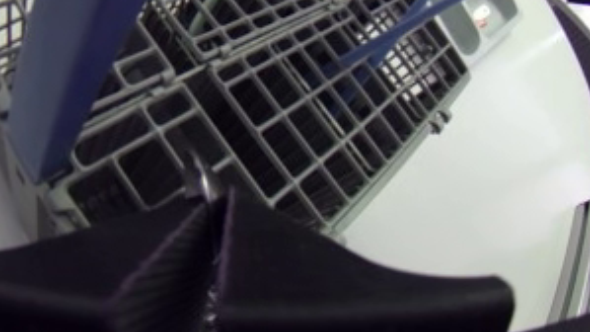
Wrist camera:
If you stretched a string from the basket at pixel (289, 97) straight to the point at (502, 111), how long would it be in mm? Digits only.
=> 413
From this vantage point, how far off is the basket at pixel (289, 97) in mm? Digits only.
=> 170
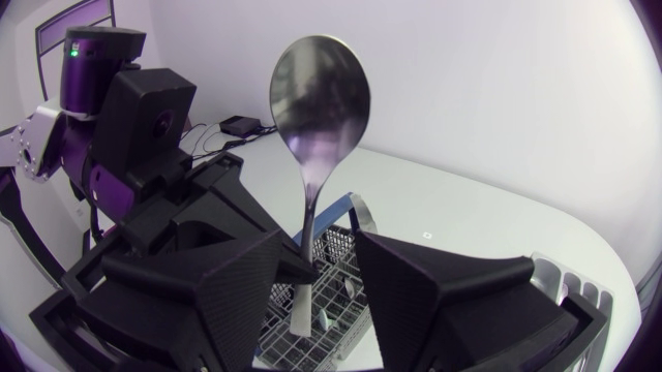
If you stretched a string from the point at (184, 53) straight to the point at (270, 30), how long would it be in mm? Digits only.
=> 1112
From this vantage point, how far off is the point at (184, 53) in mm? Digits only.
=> 1422
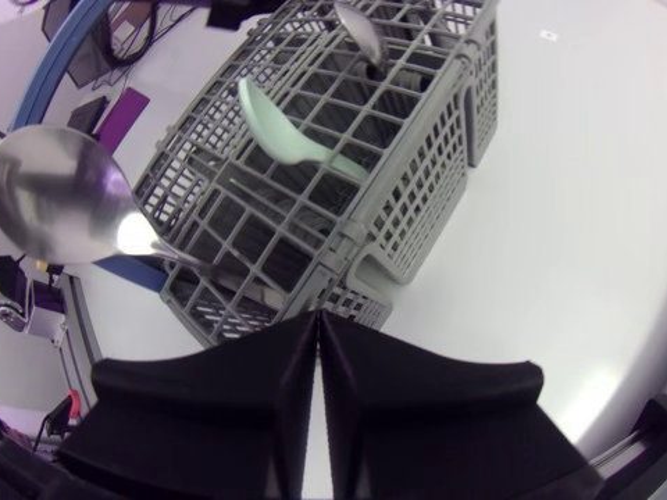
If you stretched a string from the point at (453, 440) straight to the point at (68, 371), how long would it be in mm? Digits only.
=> 478
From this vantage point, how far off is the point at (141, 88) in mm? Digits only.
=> 559
